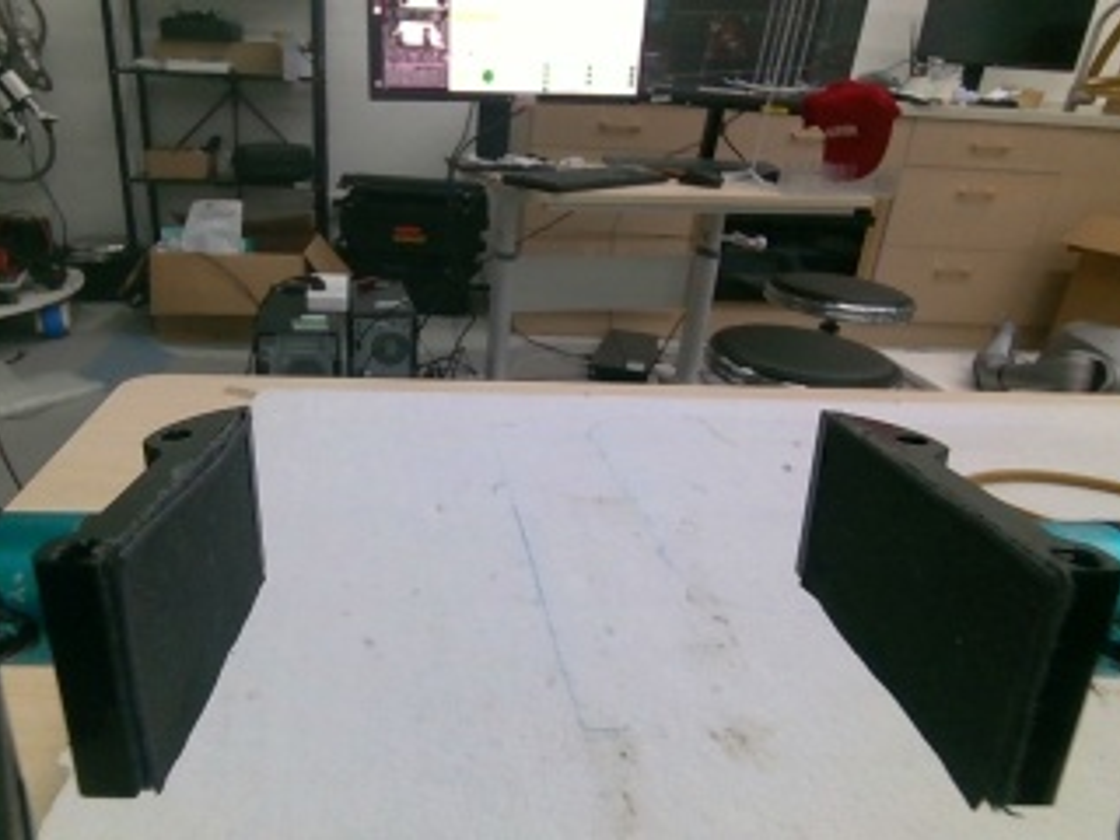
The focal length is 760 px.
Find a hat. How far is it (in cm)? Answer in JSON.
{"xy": [852, 113], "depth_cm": 157.1}
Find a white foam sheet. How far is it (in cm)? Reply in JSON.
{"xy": [544, 659], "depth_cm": 24.1}
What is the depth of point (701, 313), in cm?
204.7
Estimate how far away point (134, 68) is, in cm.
262.9
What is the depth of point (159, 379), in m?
0.49
